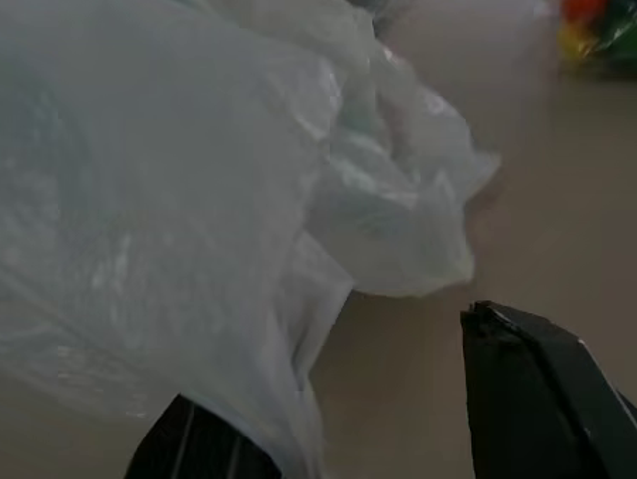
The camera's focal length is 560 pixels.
- quick q: the spot at pixel <476, 320> under 7 centimeters from the cam? Reply YES or NO.
= NO
- So how far away from us is the spot at pixel <164, 420> in this picture, in centimeters? A rough figure will do. Number only.
= 6
- How long would a straight line from the spot at pixel <517, 323> to the spot at pixel <300, 445> be, in centimeters? A rough figure will do. Number only.
= 4
- Which is closer: the spot at pixel <486, 330>, the spot at pixel <300, 445>?
= spot at pixel <300, 445>
- Quick one: depth of the spot at pixel <626, 47>, in centimeters? A rough figure will do. Number only.
= 31
- Estimate the camera's range to the spot at pixel <218, 444>. I need it in centimeters. A rough figure will do. Number only.
= 6
- need distance the spot at pixel <486, 330> to the spot at pixel <218, 444>
I need it in centimeters. A rough figure will do. Number only.
= 5
- At what distance from the camera does the spot at pixel <517, 323> appear, in centimeters? A rough figure will do. Number only.
= 8
